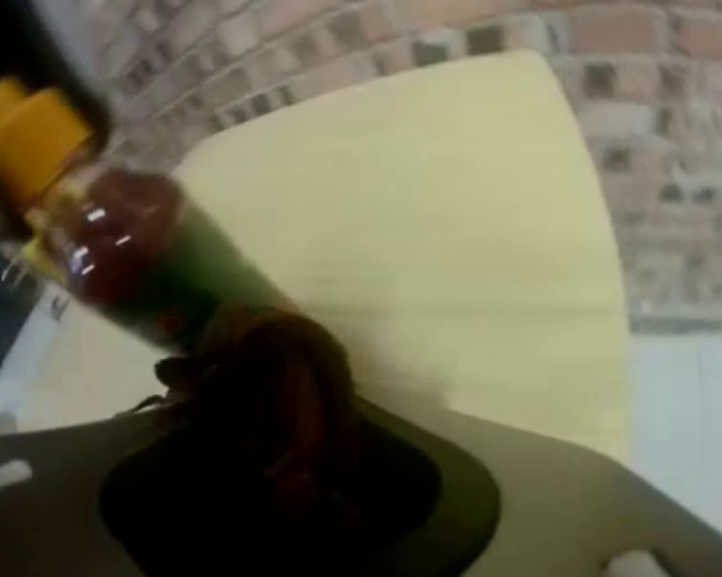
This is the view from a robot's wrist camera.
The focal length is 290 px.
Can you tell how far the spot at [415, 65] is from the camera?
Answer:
About 306 mm
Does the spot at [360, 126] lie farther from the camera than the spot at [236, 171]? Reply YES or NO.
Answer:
NO
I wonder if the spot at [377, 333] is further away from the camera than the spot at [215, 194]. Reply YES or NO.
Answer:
NO
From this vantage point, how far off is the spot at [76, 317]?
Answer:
About 288 mm
